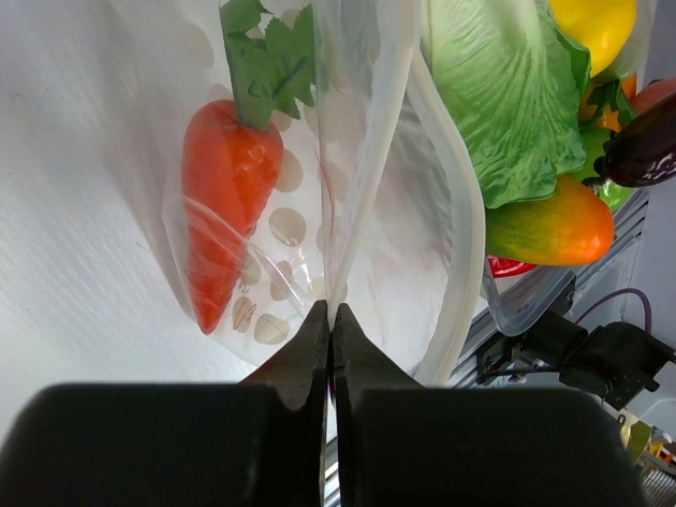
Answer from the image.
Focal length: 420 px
How distant is point (602, 93) from point (156, 335), in cm? Answer: The distance is about 38.7 cm.
What's the range from the camera to point (92, 228), in cm? Answer: I'd estimate 21.9 cm.
What's the camera's distance to point (52, 291), in cm? Answer: 21.9 cm, roughly.
How long would a straight line from point (52, 291) to point (92, 228) be, in cm? Answer: approx 4.0 cm
Can you tell how far point (631, 221) is from the camera, in cm? Answer: It's roughly 64.6 cm from the lens.
Depth of point (603, 179) from the viewer, in cm? Answer: Approximately 33.3 cm.
Point (641, 218) is how far from the camera, in cm? Answer: About 66.7 cm.
